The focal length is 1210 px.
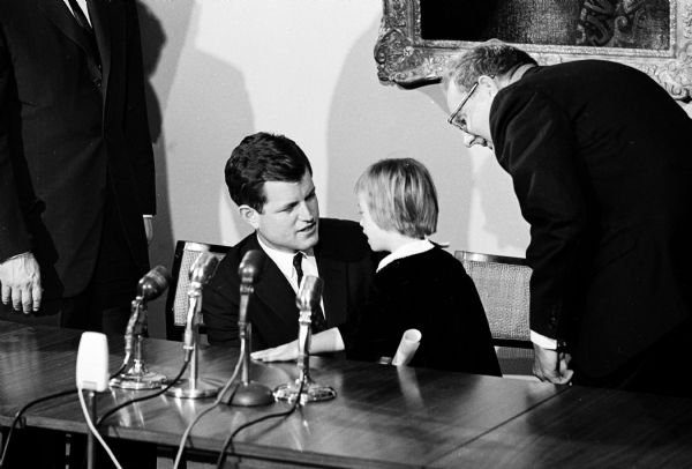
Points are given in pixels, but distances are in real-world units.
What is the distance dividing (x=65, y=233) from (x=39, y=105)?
1.38ft

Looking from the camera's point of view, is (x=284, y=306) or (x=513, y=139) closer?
(x=513, y=139)

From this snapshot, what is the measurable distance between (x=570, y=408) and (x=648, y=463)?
40cm

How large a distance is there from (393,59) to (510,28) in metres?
0.45

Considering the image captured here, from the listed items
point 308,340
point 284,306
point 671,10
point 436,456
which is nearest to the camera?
point 436,456

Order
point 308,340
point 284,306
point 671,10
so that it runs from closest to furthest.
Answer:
point 308,340 → point 284,306 → point 671,10

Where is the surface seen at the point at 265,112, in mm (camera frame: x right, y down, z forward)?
(-324, -492, 4906)

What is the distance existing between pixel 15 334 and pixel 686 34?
2478 mm

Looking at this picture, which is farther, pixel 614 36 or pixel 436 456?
pixel 614 36

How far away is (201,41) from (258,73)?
292 millimetres

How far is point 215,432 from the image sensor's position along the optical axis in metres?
2.40

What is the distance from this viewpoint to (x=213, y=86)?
498 cm

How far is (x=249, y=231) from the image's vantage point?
5035 millimetres

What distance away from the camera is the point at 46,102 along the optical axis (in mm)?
3902

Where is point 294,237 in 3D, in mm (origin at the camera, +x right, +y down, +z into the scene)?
(-150, 8, 3549)

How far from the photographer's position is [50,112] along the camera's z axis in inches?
154

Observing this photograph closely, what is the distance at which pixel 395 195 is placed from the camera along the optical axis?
3.34m

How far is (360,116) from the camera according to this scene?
15.5ft

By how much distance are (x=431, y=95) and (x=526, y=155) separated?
1.76 m

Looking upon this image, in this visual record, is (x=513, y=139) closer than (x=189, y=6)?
Yes

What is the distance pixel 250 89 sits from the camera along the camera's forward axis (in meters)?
4.92

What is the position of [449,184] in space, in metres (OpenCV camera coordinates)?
(0.39, -0.19, 4.63)

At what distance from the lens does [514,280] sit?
404 centimetres
